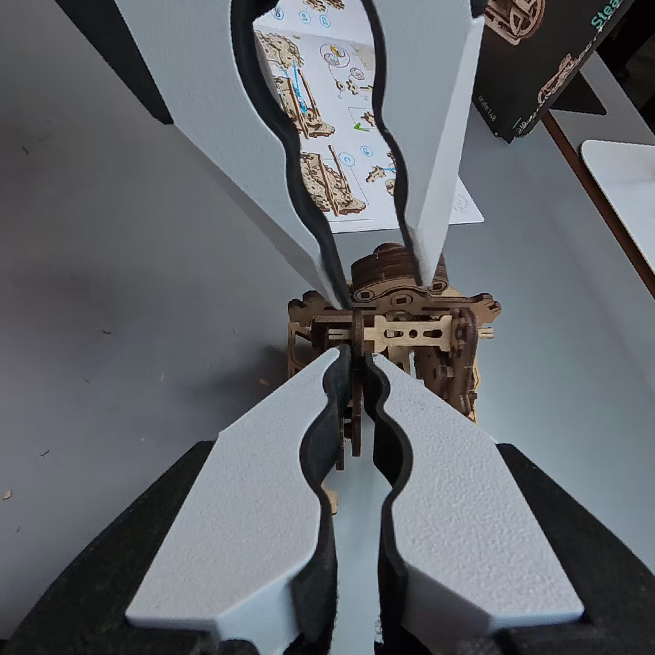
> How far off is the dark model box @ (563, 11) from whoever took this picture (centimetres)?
30.6
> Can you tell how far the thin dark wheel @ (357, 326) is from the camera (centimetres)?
14.2
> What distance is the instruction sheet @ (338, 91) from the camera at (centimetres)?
31.5
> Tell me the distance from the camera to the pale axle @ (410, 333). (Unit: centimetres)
15.1
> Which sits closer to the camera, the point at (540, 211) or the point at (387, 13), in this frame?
point at (387, 13)
